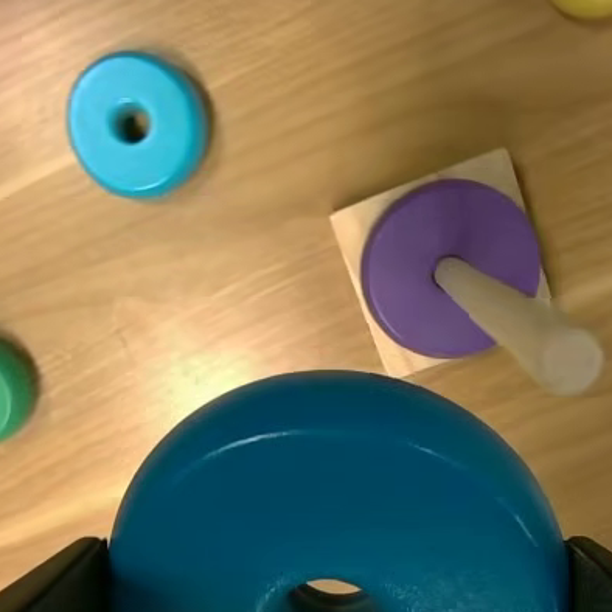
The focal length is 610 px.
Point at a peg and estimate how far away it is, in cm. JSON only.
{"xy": [522, 325], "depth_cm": 13.6}
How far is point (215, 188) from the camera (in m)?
0.292
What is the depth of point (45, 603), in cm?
6.9
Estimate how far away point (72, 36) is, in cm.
27.7
